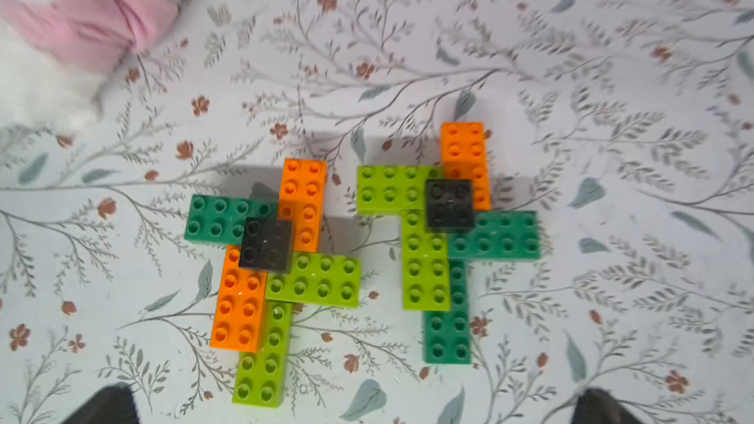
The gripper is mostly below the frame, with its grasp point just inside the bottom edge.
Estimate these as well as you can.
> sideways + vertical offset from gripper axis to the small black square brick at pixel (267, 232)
2.5 inches left, 3.9 inches down.
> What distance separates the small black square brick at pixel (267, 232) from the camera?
~12.7 inches.
